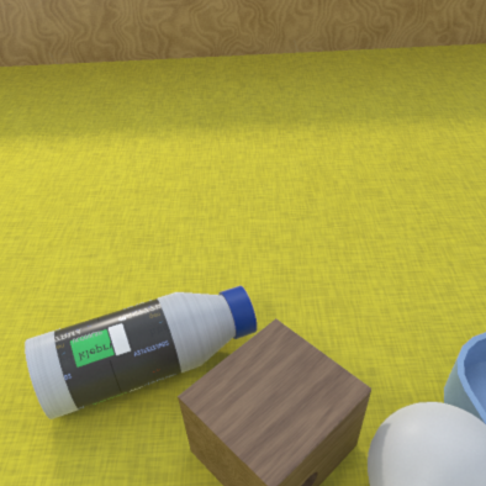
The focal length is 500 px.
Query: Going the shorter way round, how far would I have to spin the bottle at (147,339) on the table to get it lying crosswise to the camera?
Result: 23 degrees.
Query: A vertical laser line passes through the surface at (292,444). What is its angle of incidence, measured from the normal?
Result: 0 degrees.
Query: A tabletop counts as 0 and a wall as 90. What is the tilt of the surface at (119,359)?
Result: 49 degrees.
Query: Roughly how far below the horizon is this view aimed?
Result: 41 degrees.
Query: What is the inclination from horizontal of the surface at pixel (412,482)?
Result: 38 degrees.
